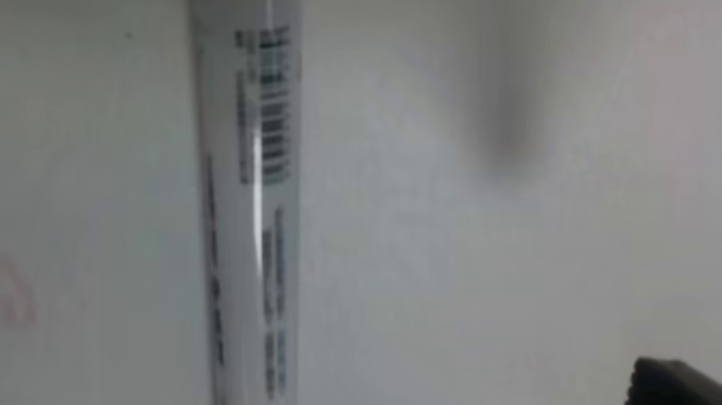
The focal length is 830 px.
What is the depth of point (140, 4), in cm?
12.7
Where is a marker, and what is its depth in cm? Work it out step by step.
Position in the image: (252, 223)
Edges: (202, 221), (298, 219)
Size in the image = √((298 - 202)² + (221 - 219)²) = 96 px
True size ≈ 1.6 cm
Depth = focal length × true size / size in the image = 830 × 1.6 / 96 = 13.8 cm
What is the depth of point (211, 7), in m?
0.12
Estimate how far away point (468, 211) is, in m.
0.15
